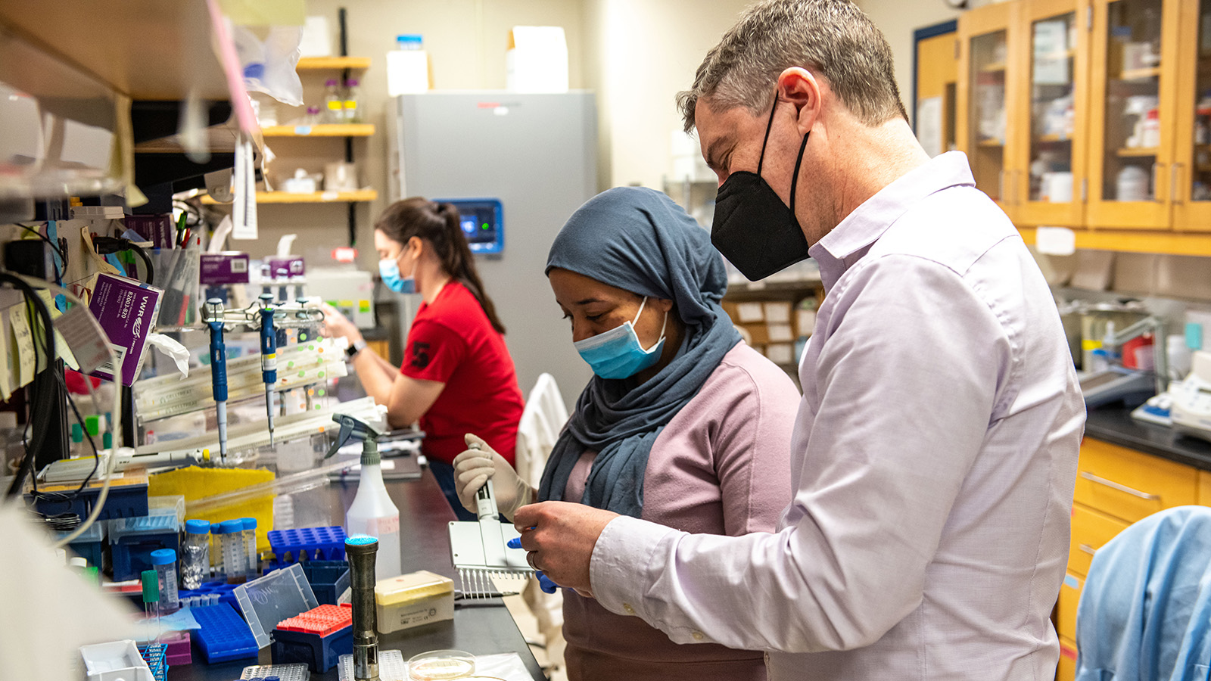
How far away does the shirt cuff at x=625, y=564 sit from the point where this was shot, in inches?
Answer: 60.0
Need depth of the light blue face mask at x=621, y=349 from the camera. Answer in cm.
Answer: 201.9
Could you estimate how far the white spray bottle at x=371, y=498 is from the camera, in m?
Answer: 2.144
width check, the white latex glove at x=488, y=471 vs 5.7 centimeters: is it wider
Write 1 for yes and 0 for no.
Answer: 1
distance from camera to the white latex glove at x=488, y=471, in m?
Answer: 2.083
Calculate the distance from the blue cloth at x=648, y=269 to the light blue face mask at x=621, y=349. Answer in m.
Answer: 0.126
